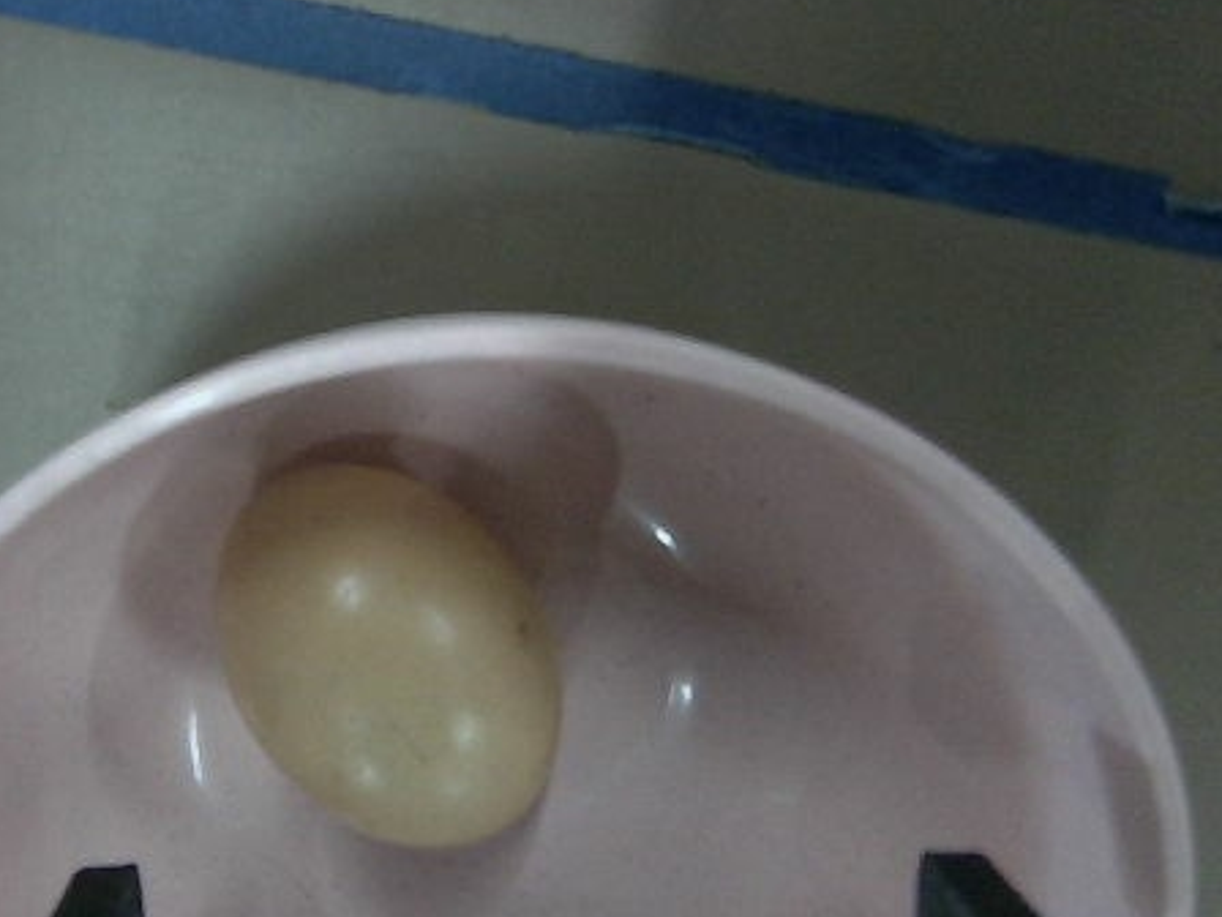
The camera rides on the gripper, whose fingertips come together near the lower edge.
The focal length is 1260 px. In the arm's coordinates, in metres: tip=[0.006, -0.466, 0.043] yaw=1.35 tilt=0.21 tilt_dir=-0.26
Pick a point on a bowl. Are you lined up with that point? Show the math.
Bowl: pixel (836, 667)
Spot straight below the gripper: (512, 825)
Offset right in the image: about 0.046 m
Offset up in the image: about 0.019 m
Image right, in the arm's axes = (cos(yaw), sin(yaw)) = (cos(1.35), sin(1.35)) = (0.219, 0.976)
Image up, in the arm's axes = (-sin(yaw), cos(yaw)) = (-0.976, 0.219)
Move = offset right * image right + offset up * image up = 0.046 * (0.219, 0.976) + 0.019 * (-0.976, 0.219) = (-0.008, 0.049) m
Goal = tip + move = (0.006, -0.466) + (-0.008, 0.049) = (-0.002, -0.417) m
Distance to move = sqrt((-0.008)^2 + 0.049^2) = 0.050 m
Lined up (within 0.02 m)? 0.050 >= 0.02, so no
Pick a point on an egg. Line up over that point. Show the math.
Egg: pixel (394, 675)
Spot straight below the gripper: (512, 825)
Offset right in the image: about -0.016 m
Offset up in the image: about 0.023 m
Image right, in the arm's axes = (cos(yaw), sin(yaw)) = (cos(1.35), sin(1.35)) = (0.219, 0.976)
Image up, in the arm's axes = (-sin(yaw), cos(yaw)) = (-0.976, 0.219)
Move = offset right * image right + offset up * image up = -0.016 * (0.219, 0.976) + 0.023 * (-0.976, 0.219) = (-0.026, -0.011) m
Goal = tip + move = (0.006, -0.466) + (-0.026, -0.011) = (-0.020, -0.477) m
Distance to move = sqrt((-0.026)^2 + (-0.011)^2) = 0.028 m
Lined up to begin with (within 0.02 m)? 0.028 >= 0.02, so no
